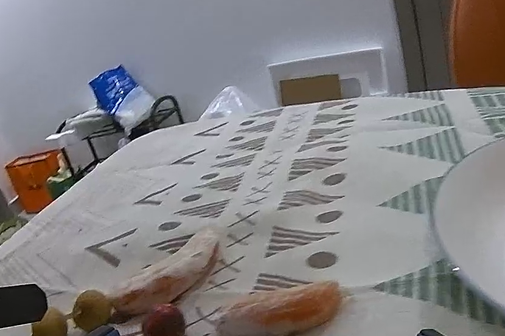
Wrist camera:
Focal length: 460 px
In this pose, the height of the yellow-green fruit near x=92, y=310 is 1.9 centimeters.
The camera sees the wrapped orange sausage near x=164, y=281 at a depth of 27.4 centimeters.
